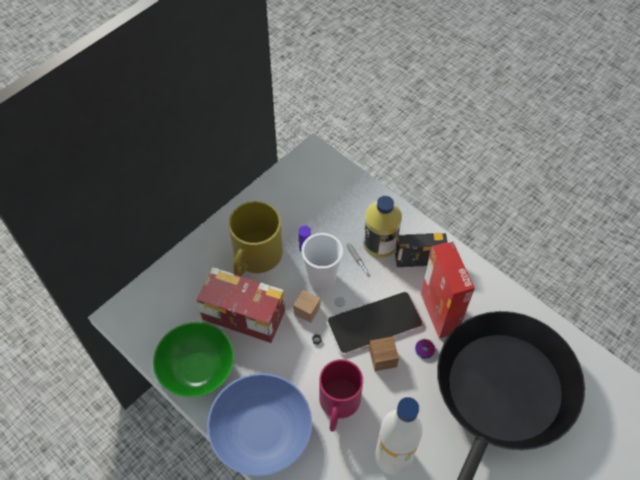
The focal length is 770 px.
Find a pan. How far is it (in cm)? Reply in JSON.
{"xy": [509, 383], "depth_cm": 128.7}
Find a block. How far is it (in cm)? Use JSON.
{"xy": [307, 306], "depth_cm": 132.6}
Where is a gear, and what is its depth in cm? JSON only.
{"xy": [425, 344], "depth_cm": 131.8}
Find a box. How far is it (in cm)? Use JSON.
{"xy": [417, 248], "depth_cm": 135.2}
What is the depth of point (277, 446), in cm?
123.0
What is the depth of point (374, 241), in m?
1.375
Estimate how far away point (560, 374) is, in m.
1.290
